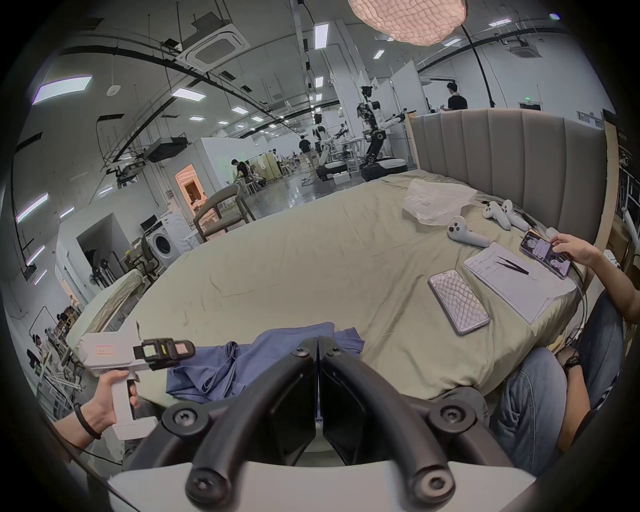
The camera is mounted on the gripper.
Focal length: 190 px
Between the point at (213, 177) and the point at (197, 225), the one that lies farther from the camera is the point at (213, 177).
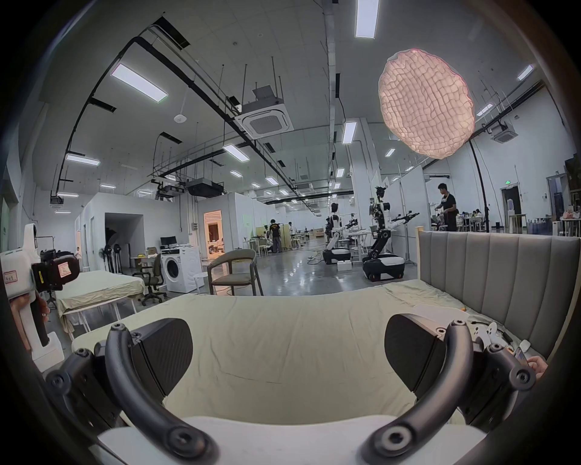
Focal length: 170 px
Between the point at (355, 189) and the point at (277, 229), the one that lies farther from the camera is the point at (277, 229).
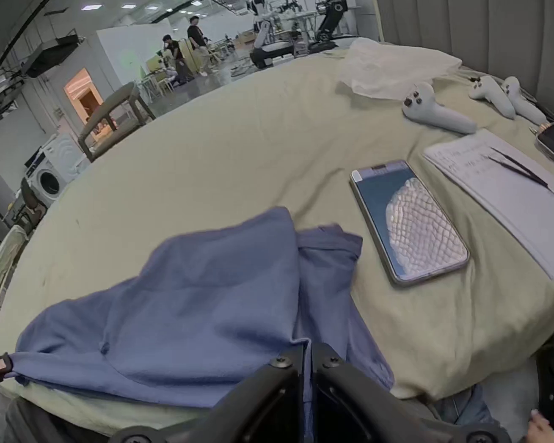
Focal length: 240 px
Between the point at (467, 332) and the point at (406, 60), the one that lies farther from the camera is the point at (406, 60).
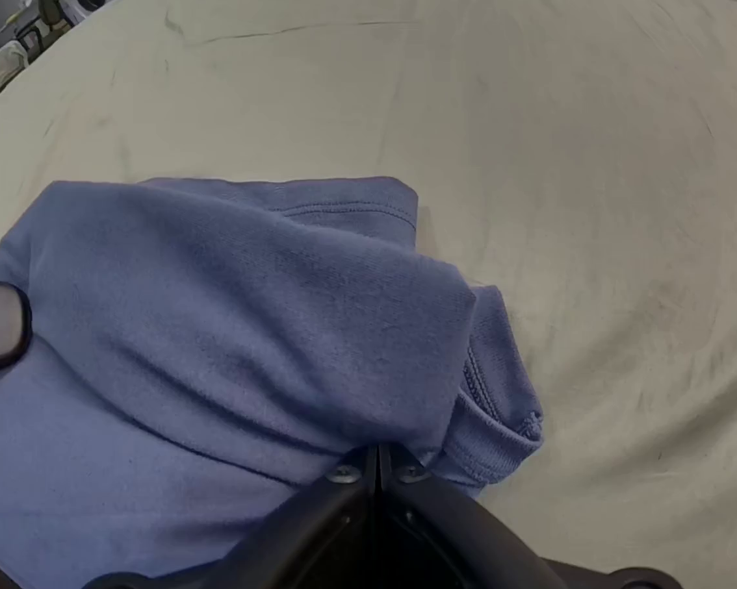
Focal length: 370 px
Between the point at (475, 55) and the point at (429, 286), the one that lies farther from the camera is the point at (475, 55).
